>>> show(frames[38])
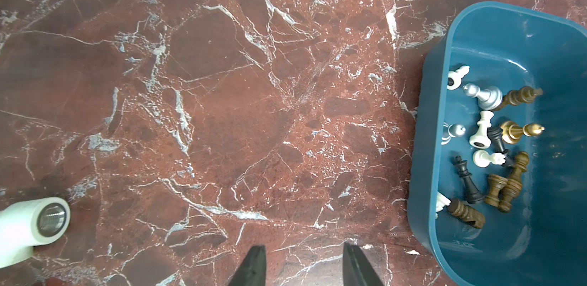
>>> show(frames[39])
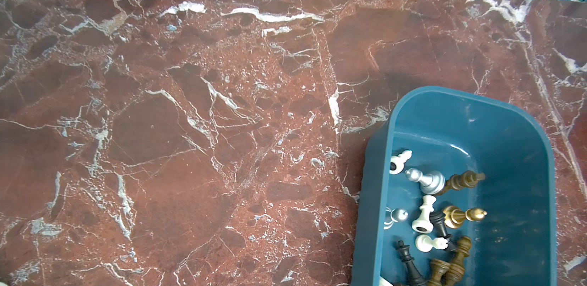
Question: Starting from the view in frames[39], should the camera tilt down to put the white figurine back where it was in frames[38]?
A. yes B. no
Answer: A

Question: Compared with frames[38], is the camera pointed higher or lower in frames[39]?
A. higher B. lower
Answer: A

